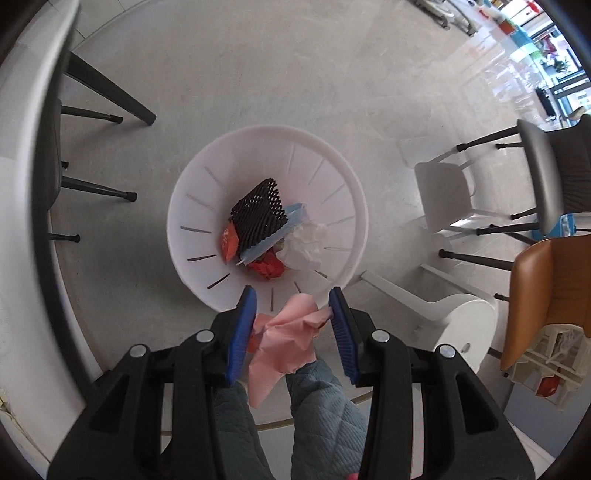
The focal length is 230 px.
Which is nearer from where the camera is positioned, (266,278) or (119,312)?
(266,278)

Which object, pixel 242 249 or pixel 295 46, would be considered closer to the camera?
pixel 242 249

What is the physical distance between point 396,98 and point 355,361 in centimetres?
109.1

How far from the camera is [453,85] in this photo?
32.38 inches

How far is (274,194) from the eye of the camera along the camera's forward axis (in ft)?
1.25

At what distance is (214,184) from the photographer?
0.32m

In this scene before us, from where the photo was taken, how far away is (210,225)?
14.23 inches

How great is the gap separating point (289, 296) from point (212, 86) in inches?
34.88

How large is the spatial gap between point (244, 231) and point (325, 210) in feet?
0.49

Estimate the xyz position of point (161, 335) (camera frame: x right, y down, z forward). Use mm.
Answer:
(-524, 382, 757)

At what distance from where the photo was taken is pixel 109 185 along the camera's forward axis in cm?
72.0

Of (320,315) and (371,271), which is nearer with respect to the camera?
(320,315)

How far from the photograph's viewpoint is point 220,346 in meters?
0.08

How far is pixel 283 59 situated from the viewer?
0.75m

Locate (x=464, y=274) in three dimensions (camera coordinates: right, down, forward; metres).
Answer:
(0.840, 0.160, 0.858)

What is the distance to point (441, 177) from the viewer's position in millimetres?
827

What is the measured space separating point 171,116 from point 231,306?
2.817 ft

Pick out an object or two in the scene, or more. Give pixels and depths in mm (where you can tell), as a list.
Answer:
- white plastic chair [470, 321]: 380 mm
- crumpled white wad [307, 247]: 367 mm
- orange-red packet [229, 240]: 390 mm
- white bin [207, 192]: 318 mm
- crushed red scrap [268, 268]: 405 mm
- orange-brown seat [547, 295]
